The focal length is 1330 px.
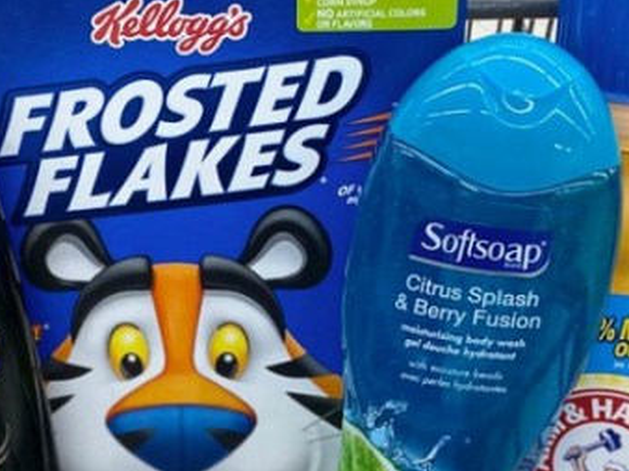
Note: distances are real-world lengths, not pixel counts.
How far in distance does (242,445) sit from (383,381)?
0.10 m

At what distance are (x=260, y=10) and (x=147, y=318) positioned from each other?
13 centimetres

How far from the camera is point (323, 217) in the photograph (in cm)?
49

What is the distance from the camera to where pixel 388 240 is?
0.43m

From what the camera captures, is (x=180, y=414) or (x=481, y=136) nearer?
(x=481, y=136)

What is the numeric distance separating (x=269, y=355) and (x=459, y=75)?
0.50ft

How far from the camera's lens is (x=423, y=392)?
0.44 m

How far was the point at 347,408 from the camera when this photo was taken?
0.47 meters

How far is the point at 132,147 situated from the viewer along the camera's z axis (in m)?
0.47

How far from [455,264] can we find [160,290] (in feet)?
0.42

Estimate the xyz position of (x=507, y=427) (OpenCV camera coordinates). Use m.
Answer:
(0.06, 0.06, 0.44)

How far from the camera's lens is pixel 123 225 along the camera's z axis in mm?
482

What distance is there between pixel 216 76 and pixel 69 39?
0.17 ft

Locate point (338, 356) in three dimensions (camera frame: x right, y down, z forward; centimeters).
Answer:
(1, 5, 52)

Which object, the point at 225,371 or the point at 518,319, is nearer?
the point at 518,319

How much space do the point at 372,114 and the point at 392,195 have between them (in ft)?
0.18

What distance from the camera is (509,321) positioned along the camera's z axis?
0.42 metres

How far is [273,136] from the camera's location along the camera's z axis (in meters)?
0.47

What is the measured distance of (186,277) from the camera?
19.7 inches

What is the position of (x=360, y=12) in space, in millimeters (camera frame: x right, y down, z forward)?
(15, -75, 453)

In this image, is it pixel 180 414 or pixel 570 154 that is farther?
pixel 180 414
